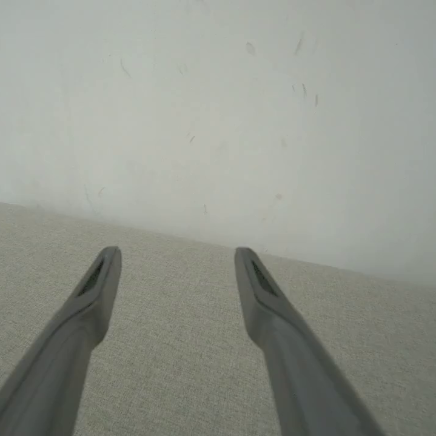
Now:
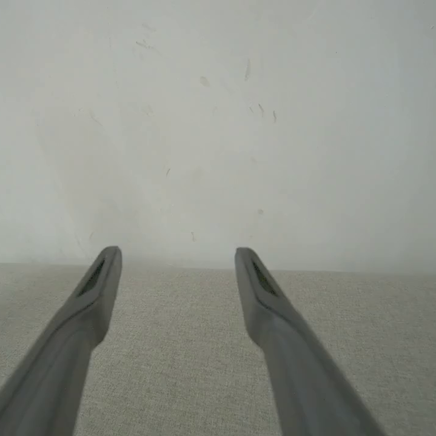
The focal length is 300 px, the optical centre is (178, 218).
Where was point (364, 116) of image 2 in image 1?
[409, 118]
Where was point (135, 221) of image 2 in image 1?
[148, 183]
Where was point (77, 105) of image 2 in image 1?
[107, 51]
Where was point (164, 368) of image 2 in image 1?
[170, 339]
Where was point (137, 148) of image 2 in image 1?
[163, 109]
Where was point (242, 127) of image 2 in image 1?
[279, 106]
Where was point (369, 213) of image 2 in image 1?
[387, 216]
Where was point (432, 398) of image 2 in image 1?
[424, 409]
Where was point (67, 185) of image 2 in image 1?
[83, 134]
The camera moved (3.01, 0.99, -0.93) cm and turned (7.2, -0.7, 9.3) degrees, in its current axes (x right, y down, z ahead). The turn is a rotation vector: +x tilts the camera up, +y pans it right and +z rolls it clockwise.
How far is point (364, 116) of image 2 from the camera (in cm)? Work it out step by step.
Same point in image 1: (409, 118)
Lens distortion: too large to triangulate
Estimated depth ≈ 40.4 cm
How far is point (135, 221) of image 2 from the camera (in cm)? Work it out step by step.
Same point in image 1: (148, 183)
Lens distortion: small
With the camera's turn undone = (148, 183) rotated by (-7.2, 0.7, -9.3) degrees = (150, 226)
Disparity in x = 150 - 135 = 15 px
Pixels from centre = 150 - 178 = -28 px
Depth = (focal length · move right - pixels from centre · move ahead) / disparity = (300 · 3.01 - (-28) · (-0.93)) / 15 = (903 - 26.04) / 15 = 876.96 / 15 = 58.5 cm
